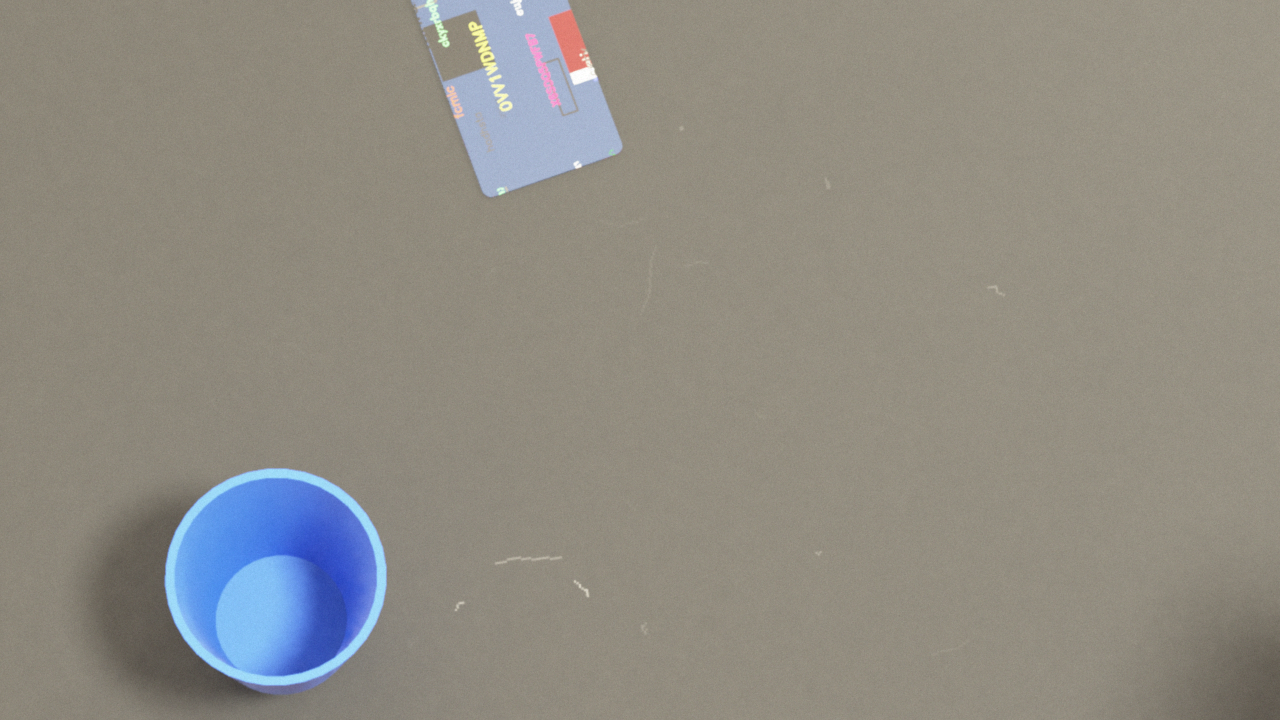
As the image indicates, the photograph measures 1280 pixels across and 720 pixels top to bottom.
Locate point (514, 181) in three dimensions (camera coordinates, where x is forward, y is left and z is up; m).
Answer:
(1.947, 0.046, 0.065)

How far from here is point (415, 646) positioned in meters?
1.907

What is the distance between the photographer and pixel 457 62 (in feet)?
6.418

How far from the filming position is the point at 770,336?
1.938 m

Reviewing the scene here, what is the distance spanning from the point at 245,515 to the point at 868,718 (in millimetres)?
235

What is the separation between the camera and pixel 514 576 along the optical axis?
191.4cm

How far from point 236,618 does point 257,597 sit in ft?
0.035

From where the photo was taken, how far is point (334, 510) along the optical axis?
6.054 feet

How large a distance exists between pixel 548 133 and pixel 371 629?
0.225m

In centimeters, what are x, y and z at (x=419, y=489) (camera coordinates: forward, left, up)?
(192.0, 7.9, -4.6)

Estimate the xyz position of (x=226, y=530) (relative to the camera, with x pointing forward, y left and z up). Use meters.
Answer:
(1.864, 0.144, -0.059)

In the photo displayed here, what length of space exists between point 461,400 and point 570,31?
144 mm

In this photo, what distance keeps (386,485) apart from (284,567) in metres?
0.048

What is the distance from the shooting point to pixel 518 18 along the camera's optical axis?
77.21 inches

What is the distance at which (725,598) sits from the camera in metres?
1.915

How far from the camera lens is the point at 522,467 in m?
1.923

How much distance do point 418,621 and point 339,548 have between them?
2.03 inches

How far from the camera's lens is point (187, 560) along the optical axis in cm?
184.2
